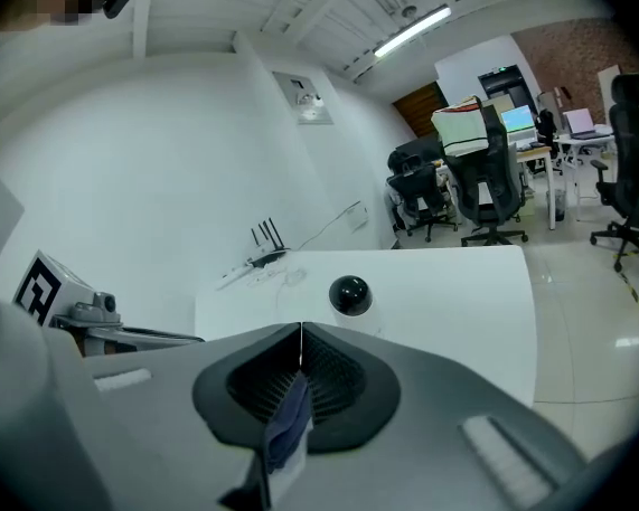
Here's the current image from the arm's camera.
Prompt: Say how far the point at column 191, row 191 is from the point at column 406, row 179. Answer in metres. Just the number.
Response: 1.809

Prompt: Say how far the point at column 213, row 287 is from the point at column 397, row 116. Answer in metres. Just the number.
Response: 5.113

Prompt: Say how far the point at column 260, row 147 is from the point at column 313, row 227. Answer in metres. Just the number.
Response: 0.754

Prompt: How far off is the point at column 260, row 147 from whoever took this picture, in metres? Just the number.
Response: 1.094

